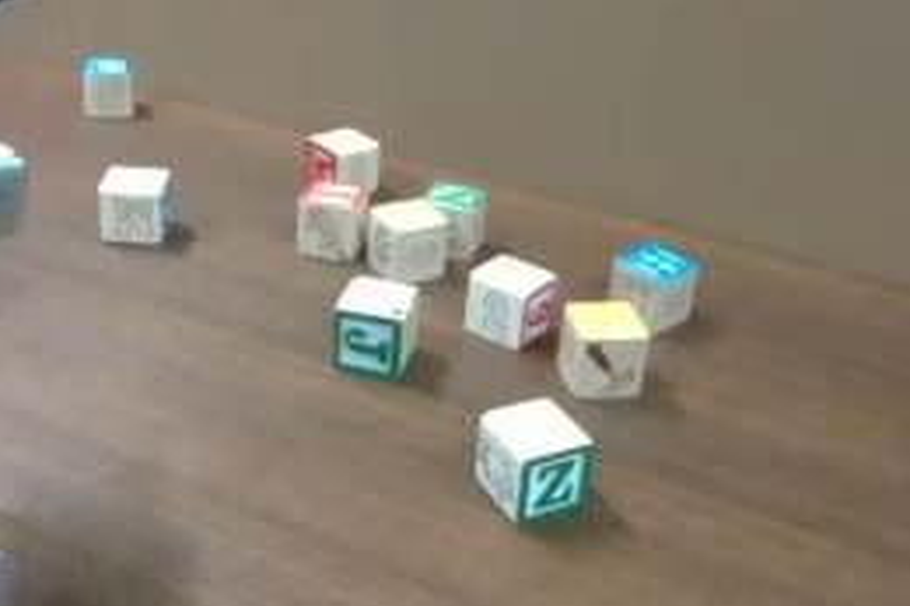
Which is horizontally closer to the image's left edge, the pale wooden cube at <533, 457> or the letter-A cube at <376, 310>?
a. the letter-A cube
b. the pale wooden cube
a. the letter-A cube

Would sliding the letter-A cube at <376, 310> rightward in the image start closing the horizontal gap to the pale wooden cube at <533, 457>?
a. no
b. yes
b. yes

